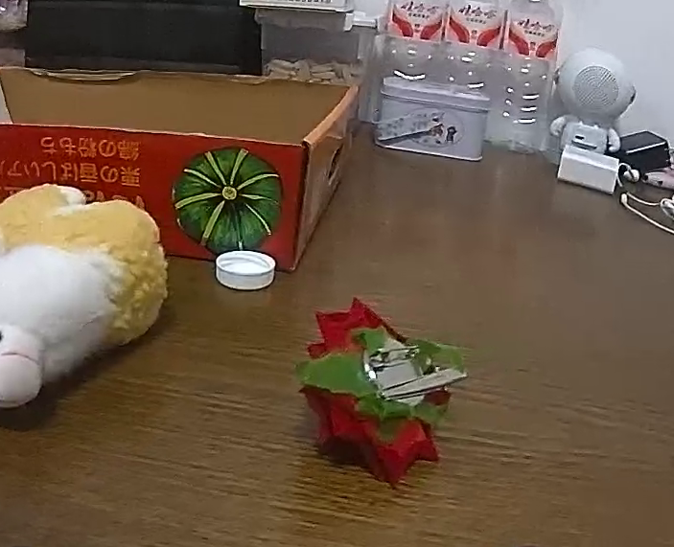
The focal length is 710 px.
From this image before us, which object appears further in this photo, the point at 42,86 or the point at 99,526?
the point at 42,86

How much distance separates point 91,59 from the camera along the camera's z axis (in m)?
0.719

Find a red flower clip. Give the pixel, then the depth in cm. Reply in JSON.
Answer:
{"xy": [378, 377], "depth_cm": 23.2}

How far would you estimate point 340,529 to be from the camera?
8.23 inches

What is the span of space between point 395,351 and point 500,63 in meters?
0.565

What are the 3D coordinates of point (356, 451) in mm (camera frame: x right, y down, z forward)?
(7, 63, 247)

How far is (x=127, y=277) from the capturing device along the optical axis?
0.267 m

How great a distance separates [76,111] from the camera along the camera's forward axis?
0.590 metres

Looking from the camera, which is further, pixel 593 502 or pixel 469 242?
pixel 469 242

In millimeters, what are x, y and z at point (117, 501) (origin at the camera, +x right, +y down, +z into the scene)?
(-69, 70, 208)

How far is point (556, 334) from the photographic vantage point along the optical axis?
35.4 cm

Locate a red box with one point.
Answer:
[88,184]

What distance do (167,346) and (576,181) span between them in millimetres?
484

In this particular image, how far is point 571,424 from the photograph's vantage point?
0.915 feet

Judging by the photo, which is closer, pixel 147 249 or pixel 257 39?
pixel 147 249

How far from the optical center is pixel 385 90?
26.37 inches

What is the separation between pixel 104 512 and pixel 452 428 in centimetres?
13.3

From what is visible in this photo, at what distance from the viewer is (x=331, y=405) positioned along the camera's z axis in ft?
0.740

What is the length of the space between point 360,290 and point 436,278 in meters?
0.052
